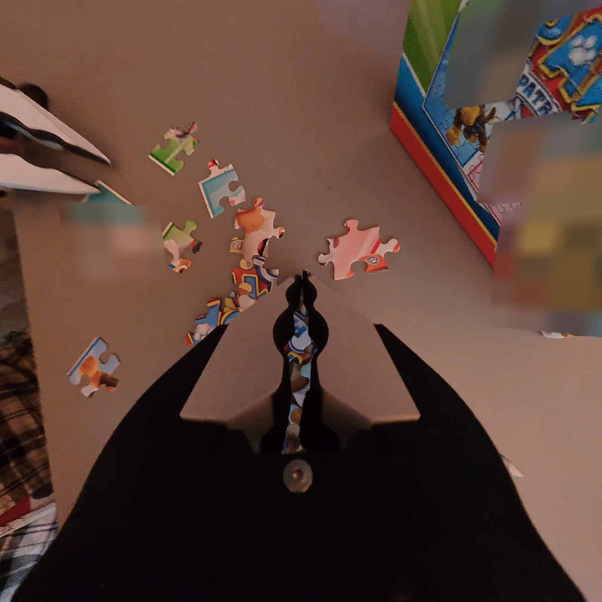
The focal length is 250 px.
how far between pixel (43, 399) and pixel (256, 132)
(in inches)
11.7 in
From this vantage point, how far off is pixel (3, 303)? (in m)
1.127 m
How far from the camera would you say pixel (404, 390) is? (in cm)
7.1 cm
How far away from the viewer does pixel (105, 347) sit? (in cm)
21.5 cm
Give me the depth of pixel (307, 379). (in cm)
17.8 cm
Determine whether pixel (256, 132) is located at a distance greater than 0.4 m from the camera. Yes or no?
no
